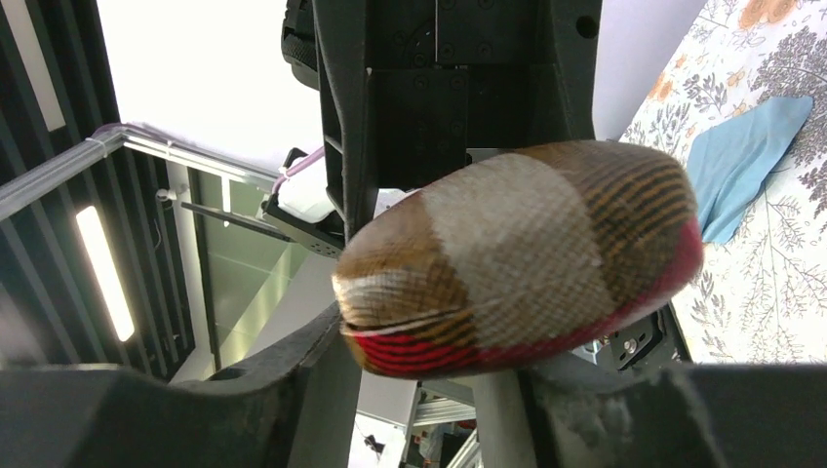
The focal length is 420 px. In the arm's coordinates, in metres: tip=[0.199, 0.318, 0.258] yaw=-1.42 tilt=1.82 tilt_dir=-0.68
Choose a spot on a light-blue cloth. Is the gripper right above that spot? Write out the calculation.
Light-blue cloth: pixel (739, 148)
Going straight down, the gripper lands: right of the image
Gap right in the image ≈ 0.185 m, after correcting for the viewing angle (in raw pixels, the point is left of the landing spot)
Gap up in the image ≈ 0.232 m
Image right, in the arm's axes = (cos(yaw), sin(yaw)) = (cos(-1.42), sin(-1.42)) = (0.150, -0.989)
Image up, in the arm's axes = (-sin(yaw), cos(yaw)) = (0.989, 0.150)
Move = gap right · image right + gap up · image up = 0.185 · (0.150, -0.989) + 0.232 · (0.989, 0.150) = (0.257, -0.148) m
Target = tip + move = (0.199, 0.318) + (0.257, -0.148) = (0.456, 0.170) m
Distance to move = √(0.257² + (-0.148)²) = 0.297 m
Lined up (within 0.02 m)? 0.297 ≥ 0.02, so no
